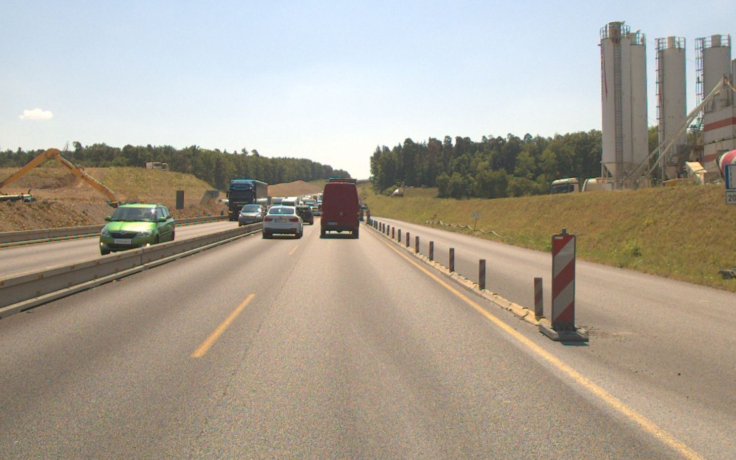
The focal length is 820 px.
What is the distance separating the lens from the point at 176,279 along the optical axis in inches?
669

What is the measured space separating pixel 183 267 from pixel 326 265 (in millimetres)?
3759

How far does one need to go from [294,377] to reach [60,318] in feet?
16.7

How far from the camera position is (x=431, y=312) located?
481 inches

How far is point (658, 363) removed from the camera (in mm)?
8283

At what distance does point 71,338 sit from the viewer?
31.1 ft

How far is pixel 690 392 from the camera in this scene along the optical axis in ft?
23.1

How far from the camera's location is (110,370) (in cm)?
765

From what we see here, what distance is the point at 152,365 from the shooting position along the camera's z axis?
312 inches

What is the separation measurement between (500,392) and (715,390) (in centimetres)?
188

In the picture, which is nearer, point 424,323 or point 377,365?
point 377,365

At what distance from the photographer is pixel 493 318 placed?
11.5 m

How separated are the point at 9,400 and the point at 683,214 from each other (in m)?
29.3

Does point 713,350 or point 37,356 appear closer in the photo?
point 37,356

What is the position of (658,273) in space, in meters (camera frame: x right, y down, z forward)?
(7.48, 1.07, 21.19)

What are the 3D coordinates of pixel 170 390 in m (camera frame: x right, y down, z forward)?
(-1.67, 1.28, 6.89)

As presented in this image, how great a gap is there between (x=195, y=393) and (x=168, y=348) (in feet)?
7.05

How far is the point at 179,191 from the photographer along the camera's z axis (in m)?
69.5

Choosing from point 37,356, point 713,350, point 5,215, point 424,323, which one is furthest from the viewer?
point 5,215

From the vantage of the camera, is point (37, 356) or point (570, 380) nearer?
point (570, 380)

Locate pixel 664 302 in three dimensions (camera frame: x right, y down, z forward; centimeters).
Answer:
(500, 116, 1390)

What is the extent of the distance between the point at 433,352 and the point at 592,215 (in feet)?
111

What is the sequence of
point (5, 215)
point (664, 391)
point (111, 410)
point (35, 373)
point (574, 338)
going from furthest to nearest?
point (5, 215) → point (574, 338) → point (35, 373) → point (664, 391) → point (111, 410)
